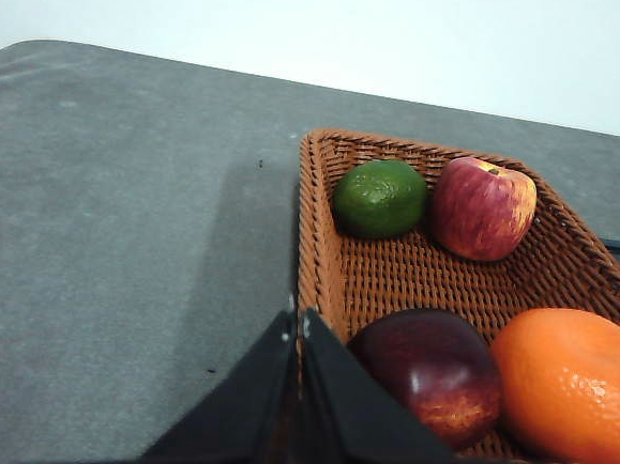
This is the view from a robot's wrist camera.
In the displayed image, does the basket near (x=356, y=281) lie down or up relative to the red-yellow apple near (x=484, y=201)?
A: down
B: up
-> A: down
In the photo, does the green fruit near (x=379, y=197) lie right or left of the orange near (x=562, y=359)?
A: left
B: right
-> A: left
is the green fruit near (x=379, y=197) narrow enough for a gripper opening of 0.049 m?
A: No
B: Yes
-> A: No
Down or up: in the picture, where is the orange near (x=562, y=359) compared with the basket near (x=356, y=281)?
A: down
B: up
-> A: down
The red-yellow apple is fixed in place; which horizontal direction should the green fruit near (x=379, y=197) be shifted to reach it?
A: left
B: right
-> B: right
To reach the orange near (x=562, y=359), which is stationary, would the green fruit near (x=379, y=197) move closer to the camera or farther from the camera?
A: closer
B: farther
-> A: closer
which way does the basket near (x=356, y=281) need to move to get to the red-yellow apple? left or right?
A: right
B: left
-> A: right
